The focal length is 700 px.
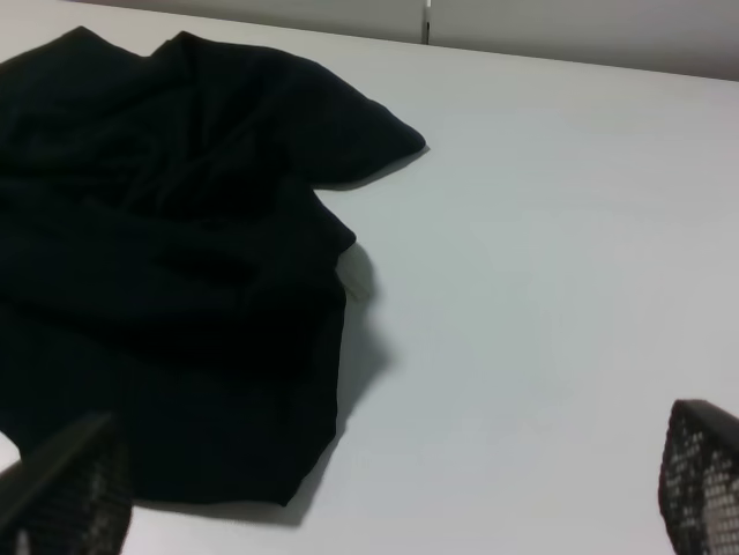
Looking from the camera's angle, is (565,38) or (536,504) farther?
(565,38)

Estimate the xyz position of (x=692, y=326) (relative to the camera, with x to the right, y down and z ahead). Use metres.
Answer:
(0.196, 0.029, 0.436)

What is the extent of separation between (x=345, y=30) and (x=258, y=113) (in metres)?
0.206

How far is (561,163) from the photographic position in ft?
1.783

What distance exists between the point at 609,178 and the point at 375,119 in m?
0.186

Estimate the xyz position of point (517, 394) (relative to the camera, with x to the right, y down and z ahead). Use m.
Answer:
(0.083, 0.066, 0.403)

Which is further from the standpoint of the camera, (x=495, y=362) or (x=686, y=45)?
(x=686, y=45)

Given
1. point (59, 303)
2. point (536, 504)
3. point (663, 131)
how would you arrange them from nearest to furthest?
point (536, 504) → point (59, 303) → point (663, 131)

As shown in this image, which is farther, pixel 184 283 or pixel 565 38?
pixel 565 38

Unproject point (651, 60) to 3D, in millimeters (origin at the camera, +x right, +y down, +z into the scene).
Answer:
(256, -199, 650)

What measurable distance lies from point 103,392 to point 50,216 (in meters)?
0.146

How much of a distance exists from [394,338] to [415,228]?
9.9 centimetres

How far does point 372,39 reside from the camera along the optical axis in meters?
0.676

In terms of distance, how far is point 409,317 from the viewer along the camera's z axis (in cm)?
44.3

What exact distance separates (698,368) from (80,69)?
51.7 centimetres

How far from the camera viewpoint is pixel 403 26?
2.242 feet

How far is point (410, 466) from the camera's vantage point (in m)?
0.373

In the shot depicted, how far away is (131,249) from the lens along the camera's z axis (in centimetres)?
45.3

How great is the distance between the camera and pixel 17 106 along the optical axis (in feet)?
1.836

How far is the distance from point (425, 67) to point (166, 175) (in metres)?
0.267

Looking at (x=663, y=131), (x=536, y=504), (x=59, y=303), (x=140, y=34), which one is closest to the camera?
(x=536, y=504)

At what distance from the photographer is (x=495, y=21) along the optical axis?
65.6cm

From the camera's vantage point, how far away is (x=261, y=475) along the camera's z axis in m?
0.365
